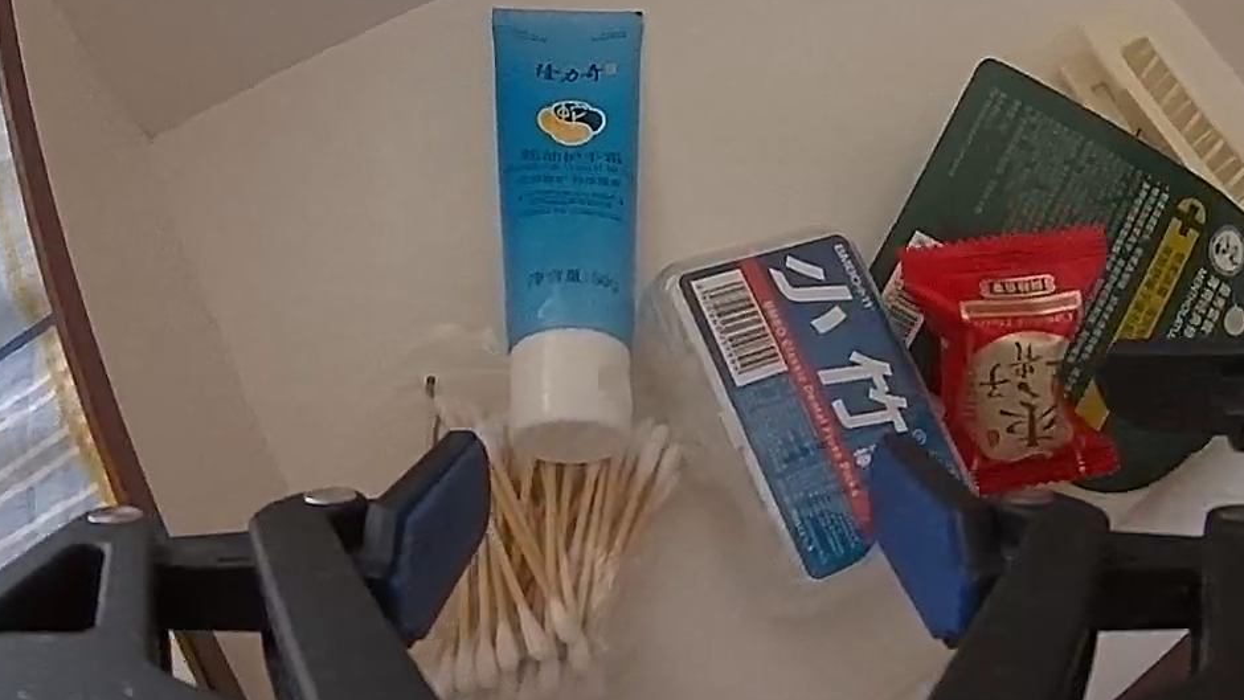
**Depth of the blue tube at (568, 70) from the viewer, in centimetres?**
28.2 centimetres.

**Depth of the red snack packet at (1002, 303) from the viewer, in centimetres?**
22.8 centimetres.

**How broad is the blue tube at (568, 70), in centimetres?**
3.3 centimetres.

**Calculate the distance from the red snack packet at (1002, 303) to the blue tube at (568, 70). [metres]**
0.138 metres.

